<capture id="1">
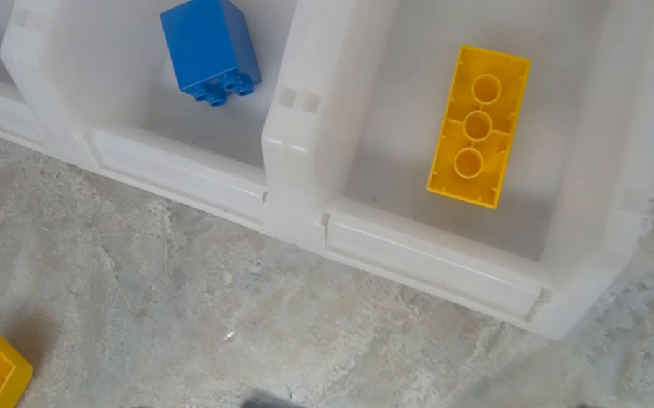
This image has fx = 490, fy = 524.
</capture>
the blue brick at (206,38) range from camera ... 23.3 centimeters.
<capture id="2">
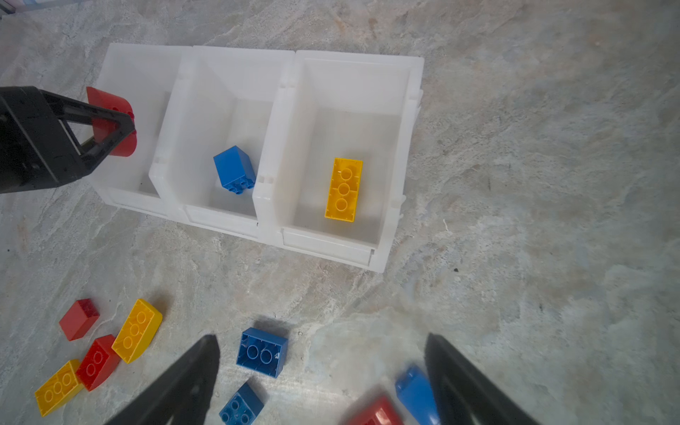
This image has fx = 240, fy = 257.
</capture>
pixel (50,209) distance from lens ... 37.7 centimeters.
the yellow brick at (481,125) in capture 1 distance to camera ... 21.3 centimeters.
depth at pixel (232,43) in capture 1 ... 23.0 centimeters.
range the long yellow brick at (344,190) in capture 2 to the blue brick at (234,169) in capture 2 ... 13.0 centimeters.
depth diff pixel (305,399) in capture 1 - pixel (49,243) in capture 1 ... -3.9 centimeters.
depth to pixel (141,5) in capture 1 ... 24.6 centimeters.
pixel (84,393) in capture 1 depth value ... 29.4 centimeters.
